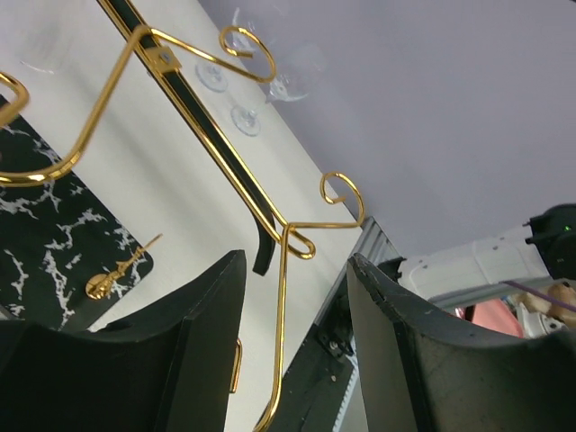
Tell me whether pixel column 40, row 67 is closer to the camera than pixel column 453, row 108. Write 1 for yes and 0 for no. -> 1
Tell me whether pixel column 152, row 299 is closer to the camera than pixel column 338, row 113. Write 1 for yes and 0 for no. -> 1
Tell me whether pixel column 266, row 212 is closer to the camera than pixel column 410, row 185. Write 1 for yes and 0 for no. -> 1
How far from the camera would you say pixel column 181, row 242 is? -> about 48 cm
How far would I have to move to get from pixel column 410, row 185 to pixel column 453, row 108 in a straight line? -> about 19 cm
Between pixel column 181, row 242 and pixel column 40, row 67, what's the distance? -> about 28 cm
